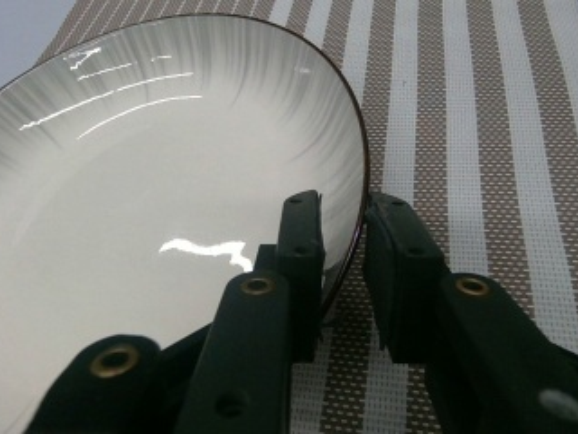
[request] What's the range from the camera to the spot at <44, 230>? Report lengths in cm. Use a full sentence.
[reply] The distance from the camera to the spot at <44, 230> is 16.9 centimetres.
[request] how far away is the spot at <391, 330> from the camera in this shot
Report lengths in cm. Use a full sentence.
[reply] In camera coordinates, the spot at <391, 330> has a depth of 7.7 centimetres.
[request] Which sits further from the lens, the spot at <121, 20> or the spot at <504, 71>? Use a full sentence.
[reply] Of the two, the spot at <504, 71> and the spot at <121, 20>, the farther is the spot at <121, 20>.
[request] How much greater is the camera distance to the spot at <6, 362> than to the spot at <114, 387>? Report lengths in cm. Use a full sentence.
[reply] The distance from the camera to the spot at <6, 362> minus the distance to the spot at <114, 387> comes out to 7.6 centimetres.
